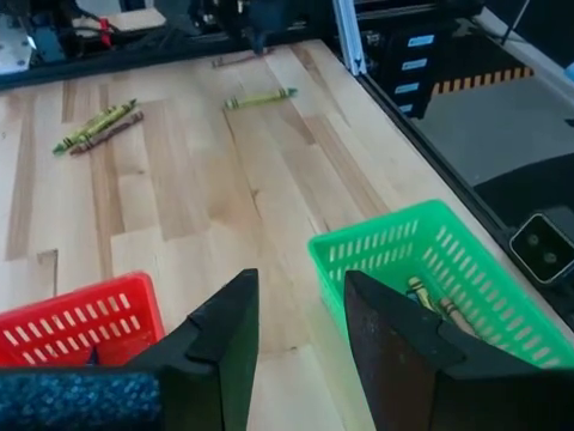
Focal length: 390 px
What side-to-side motion aligns the claw with the green basket at [414, 243]?
103 millimeters right
What side-to-side motion aligns the claw with the crayon at [233, 103]?
52 millimeters left
What side-to-side motion aligns the claw with the red basket at [103, 316]?
119 millimeters left
how far till the fingertips are even with the crayon at [233, 103]
384 millimeters
